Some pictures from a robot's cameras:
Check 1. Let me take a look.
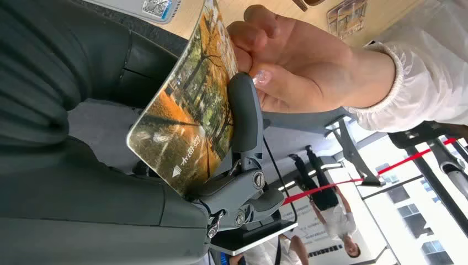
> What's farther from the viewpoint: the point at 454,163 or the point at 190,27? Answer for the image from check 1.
point at 454,163
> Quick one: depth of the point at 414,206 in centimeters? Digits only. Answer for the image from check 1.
469
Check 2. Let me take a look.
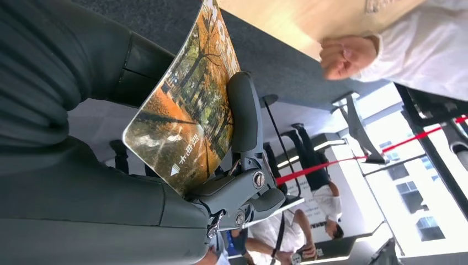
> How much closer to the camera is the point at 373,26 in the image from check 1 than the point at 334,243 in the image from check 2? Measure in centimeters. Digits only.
465
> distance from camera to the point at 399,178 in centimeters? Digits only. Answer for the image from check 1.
499
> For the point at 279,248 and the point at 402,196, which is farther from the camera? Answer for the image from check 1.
point at 402,196
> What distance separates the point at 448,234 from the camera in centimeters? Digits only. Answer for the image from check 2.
429
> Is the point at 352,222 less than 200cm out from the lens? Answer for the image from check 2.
no
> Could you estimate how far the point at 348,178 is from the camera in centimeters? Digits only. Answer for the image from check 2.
515
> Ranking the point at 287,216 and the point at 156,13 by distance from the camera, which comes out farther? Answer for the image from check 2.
point at 287,216
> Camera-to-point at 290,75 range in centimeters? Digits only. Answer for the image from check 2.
217
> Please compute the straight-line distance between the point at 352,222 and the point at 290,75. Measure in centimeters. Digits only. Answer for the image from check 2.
409
